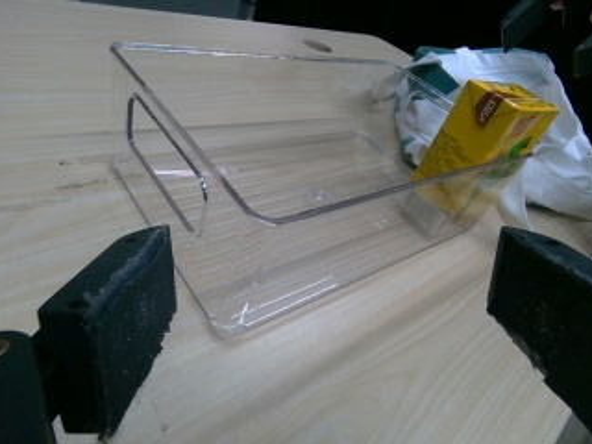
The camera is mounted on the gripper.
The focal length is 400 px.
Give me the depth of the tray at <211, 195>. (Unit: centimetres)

That's 16.2 cm.

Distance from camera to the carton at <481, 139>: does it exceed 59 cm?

No

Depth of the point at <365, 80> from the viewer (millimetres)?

Depth: 388 mm.

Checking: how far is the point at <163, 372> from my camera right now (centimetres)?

17.3 cm or so.

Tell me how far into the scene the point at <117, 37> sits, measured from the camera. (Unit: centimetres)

It's about 41.7 cm away.

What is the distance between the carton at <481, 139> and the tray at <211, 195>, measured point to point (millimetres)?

My estimate is 197 mm.

